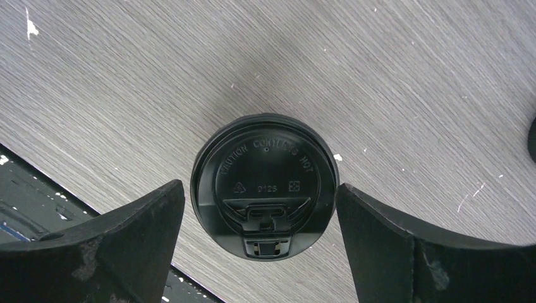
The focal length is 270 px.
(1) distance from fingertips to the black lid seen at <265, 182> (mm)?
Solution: 6 mm.
